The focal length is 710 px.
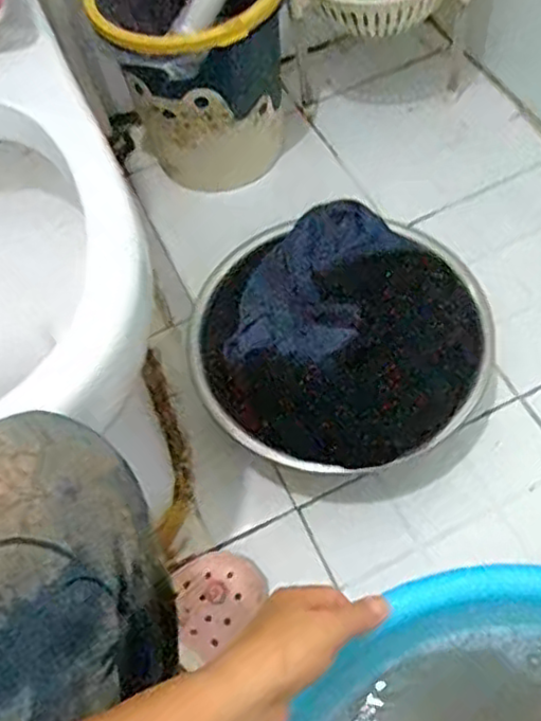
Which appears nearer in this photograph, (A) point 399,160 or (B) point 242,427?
(B) point 242,427

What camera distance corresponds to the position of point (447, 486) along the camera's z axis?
31.73 inches

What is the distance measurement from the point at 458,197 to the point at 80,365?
0.754 meters

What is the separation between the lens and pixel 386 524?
0.800 meters

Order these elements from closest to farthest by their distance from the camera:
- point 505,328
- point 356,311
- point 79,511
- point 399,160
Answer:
point 79,511
point 356,311
point 505,328
point 399,160

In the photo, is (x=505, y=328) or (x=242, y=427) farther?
(x=505, y=328)

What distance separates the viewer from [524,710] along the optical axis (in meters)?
0.481

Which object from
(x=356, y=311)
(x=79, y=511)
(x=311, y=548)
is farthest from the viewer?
(x=311, y=548)

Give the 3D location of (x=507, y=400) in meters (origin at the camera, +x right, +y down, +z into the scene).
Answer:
(0.282, 0.048, 0.842)

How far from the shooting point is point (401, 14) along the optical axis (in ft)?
3.083

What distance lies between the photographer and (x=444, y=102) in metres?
1.113

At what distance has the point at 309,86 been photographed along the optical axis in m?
1.122

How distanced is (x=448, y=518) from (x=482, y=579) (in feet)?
1.067

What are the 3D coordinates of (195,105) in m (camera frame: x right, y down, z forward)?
(-0.096, -0.327, 0.909)

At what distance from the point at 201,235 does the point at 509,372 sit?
46.9cm

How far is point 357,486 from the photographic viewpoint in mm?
815

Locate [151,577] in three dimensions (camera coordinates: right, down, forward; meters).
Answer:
(-0.066, 0.121, 0.407)

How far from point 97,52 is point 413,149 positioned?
1.616ft

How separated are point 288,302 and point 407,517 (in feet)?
0.901

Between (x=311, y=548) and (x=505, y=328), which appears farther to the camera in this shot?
(x=505, y=328)

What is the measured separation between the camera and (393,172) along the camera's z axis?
1.088m

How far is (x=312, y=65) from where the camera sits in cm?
114.8

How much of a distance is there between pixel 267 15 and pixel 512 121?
436 millimetres
